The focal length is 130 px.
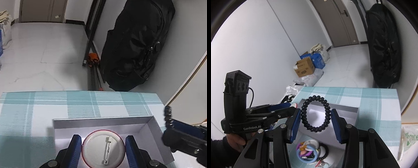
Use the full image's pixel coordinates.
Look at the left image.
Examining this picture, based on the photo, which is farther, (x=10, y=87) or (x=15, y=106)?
(x=10, y=87)

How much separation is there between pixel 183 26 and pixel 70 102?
1.500 feet

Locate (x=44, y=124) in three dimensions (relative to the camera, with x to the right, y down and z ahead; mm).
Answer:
(-112, 72, 215)

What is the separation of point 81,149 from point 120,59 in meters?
0.429

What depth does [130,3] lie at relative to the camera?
44.7 cm

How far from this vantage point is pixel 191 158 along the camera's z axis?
23.8cm

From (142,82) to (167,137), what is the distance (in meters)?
0.416

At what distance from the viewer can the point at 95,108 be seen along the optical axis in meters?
0.286

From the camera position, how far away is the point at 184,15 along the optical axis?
0.361m

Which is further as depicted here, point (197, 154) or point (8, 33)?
point (8, 33)

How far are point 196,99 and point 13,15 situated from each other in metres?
2.665

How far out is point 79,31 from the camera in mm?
1932

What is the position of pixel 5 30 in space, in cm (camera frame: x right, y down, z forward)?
(-98.1, -60.7, 95.4)

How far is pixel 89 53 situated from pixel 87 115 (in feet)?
3.310

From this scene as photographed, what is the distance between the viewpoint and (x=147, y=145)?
8.87 inches

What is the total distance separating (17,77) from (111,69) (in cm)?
74.6

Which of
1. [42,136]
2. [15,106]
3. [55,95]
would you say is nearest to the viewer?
[42,136]

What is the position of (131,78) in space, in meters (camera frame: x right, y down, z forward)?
(0.110, -0.025, 0.508)

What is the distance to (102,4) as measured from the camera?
79.8cm

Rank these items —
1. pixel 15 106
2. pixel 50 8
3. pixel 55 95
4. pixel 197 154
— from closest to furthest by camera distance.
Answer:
pixel 197 154
pixel 15 106
pixel 55 95
pixel 50 8

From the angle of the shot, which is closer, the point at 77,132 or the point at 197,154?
the point at 197,154

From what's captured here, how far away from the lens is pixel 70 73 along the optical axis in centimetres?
105.0

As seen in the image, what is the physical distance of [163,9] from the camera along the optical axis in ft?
1.194
